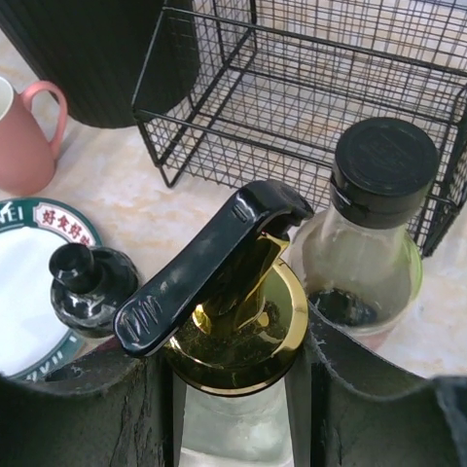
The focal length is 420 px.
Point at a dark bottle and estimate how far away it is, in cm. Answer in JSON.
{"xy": [94, 272], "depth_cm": 25.1}
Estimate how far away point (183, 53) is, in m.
0.456
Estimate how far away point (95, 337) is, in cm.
27.7
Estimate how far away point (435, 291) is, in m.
0.361
